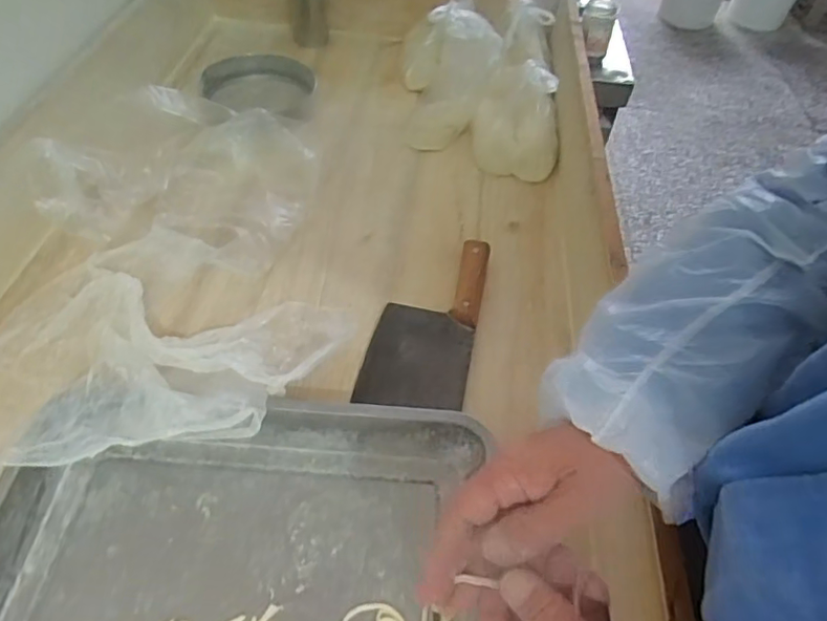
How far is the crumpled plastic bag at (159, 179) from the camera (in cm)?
72.8
